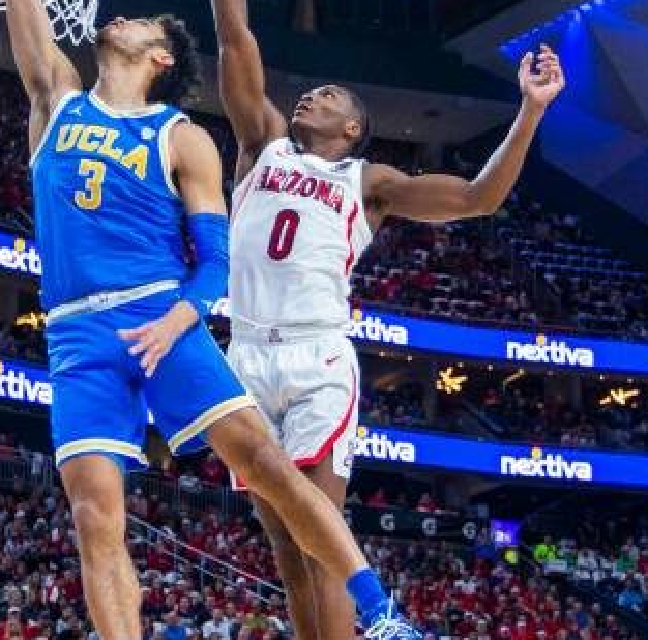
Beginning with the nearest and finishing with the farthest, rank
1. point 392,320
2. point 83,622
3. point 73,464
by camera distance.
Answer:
point 73,464
point 83,622
point 392,320

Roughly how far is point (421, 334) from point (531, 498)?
5816mm

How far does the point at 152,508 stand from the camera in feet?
101

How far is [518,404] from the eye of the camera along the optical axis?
4341cm

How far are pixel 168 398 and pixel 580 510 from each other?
3711cm

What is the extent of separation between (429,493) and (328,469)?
34.3 metres

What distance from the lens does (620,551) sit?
4029 centimetres

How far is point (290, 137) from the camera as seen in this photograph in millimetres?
7305

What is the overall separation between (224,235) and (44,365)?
27689 millimetres

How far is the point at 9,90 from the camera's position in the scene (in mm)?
40776

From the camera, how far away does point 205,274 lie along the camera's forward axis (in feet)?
20.5

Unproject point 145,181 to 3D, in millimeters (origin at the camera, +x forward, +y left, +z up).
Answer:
(6370, 605, 472)

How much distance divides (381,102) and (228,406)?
38274 millimetres

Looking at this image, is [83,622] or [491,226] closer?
[83,622]

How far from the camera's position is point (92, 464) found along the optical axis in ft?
20.2

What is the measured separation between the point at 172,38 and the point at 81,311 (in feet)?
3.71

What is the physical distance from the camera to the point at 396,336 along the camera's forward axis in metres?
38.7

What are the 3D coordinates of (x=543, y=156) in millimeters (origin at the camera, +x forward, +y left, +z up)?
(45064, -5332, 3974)

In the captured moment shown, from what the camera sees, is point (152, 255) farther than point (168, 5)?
No

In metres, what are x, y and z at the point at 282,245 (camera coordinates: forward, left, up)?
(6.98, 0.15, 0.28)

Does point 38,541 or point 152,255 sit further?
point 38,541

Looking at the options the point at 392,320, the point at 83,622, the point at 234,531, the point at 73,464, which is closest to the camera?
the point at 73,464

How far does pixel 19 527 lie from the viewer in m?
26.3
